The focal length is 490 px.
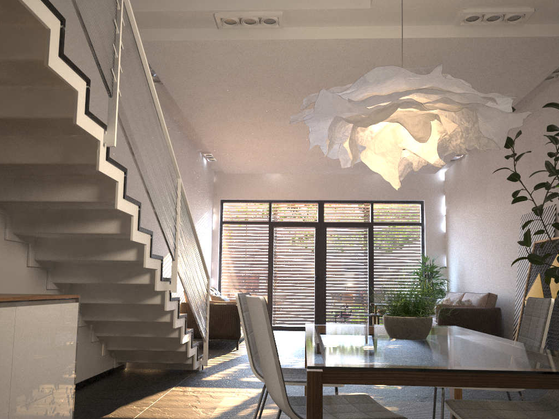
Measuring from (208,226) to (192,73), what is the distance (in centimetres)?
506

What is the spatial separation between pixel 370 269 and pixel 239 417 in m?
7.57

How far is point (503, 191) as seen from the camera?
7.59m

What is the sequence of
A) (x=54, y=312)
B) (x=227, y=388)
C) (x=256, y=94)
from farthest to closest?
(x=256, y=94)
(x=227, y=388)
(x=54, y=312)

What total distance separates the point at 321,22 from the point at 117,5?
2486 mm

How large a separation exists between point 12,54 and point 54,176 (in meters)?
0.98

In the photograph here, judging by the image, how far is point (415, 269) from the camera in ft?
35.1

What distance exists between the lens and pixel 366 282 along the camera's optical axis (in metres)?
10.7

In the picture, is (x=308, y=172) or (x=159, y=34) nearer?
(x=159, y=34)

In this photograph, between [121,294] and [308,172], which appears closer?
[121,294]

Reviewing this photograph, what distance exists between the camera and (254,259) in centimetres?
1092

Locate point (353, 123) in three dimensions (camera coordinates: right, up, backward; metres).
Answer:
(0.32, 0.37, -2.14)

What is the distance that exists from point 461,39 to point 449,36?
0.13 meters

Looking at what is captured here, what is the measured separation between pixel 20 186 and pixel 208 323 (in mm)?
2915

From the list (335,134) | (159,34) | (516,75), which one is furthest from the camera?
(516,75)

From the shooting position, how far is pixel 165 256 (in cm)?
716

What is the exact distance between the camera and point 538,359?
168 centimetres

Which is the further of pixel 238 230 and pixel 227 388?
pixel 238 230

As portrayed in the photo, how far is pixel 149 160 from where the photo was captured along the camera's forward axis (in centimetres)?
347

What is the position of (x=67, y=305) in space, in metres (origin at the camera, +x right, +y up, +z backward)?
(-1.29, -0.58, -2.93)

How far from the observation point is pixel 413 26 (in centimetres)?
492

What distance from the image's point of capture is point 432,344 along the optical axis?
2111mm

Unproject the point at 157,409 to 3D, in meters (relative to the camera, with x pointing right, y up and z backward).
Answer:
(-0.94, -1.54, -3.68)
